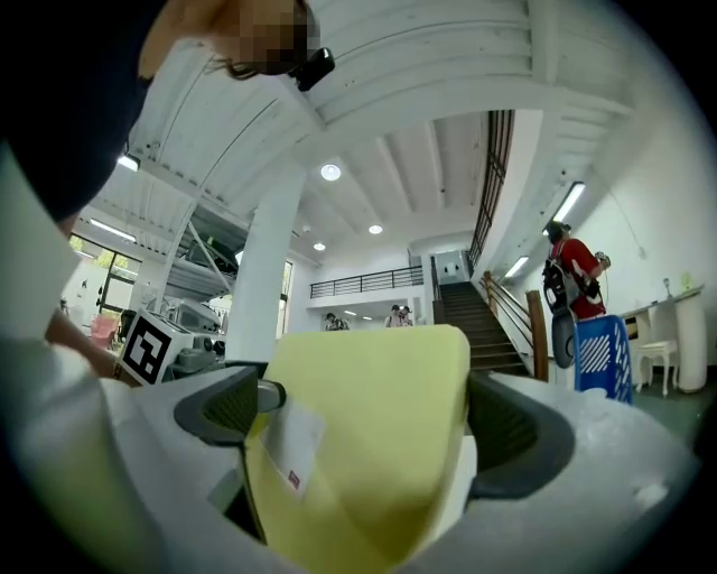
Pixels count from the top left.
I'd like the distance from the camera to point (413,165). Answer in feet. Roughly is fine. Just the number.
17
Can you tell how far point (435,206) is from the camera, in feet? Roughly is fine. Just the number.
23
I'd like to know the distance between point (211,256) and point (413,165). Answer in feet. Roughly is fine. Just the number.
22
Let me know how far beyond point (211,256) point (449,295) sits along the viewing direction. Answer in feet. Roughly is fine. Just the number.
14
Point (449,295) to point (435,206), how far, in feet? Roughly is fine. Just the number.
14
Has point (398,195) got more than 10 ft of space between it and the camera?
Yes
